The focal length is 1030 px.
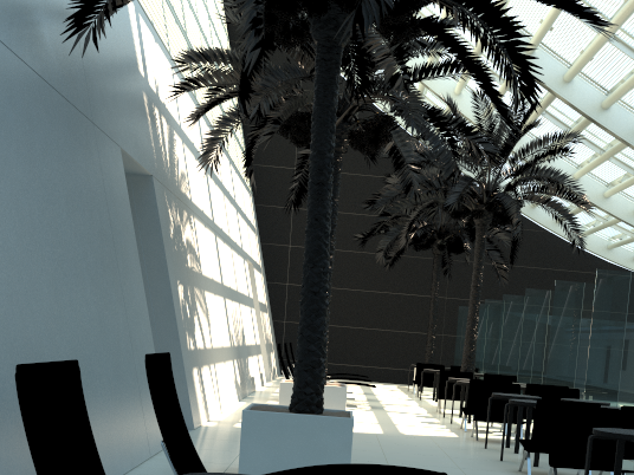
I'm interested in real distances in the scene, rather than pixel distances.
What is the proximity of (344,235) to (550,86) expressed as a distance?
13465 mm

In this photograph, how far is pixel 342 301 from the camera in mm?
34426

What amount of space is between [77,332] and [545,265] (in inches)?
1091

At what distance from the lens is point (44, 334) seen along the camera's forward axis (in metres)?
7.44

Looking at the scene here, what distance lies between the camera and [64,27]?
1014 cm

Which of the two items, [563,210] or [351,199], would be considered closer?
[563,210]

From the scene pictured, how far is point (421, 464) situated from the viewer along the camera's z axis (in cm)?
1139

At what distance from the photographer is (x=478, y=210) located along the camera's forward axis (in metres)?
22.6

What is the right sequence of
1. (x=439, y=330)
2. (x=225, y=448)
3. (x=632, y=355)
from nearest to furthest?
(x=225, y=448) → (x=632, y=355) → (x=439, y=330)

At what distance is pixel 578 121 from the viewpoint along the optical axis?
82.1 ft

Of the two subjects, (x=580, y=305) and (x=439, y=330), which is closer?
(x=580, y=305)

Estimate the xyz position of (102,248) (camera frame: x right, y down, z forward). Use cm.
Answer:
(-197, 13, 993)

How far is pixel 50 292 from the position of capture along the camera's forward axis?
782 cm

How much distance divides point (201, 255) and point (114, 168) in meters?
6.47

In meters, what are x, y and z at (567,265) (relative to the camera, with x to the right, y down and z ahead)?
(8.30, 0.86, 34.38)

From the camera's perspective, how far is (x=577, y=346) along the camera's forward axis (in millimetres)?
17563

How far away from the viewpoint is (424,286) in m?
34.4

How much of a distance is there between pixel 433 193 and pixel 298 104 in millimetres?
7250

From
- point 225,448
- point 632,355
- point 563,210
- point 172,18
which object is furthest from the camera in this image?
point 563,210

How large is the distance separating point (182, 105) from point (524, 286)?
18492 millimetres

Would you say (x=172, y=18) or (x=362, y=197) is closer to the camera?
(x=172, y=18)

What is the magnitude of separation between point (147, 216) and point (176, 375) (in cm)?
204

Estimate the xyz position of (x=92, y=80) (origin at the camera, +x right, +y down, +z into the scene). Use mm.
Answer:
(-2193, -1483, 11022)
